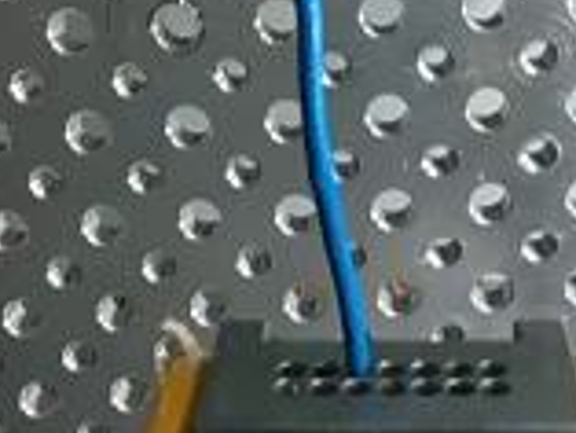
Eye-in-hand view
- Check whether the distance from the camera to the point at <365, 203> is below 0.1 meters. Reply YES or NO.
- NO
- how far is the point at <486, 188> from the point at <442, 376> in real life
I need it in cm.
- 11.6 centimeters
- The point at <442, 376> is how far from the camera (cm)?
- 11.6 centimeters
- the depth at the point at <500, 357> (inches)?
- 4.6 inches
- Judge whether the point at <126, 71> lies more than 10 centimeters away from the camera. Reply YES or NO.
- YES
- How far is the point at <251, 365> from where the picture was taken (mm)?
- 121 millimeters
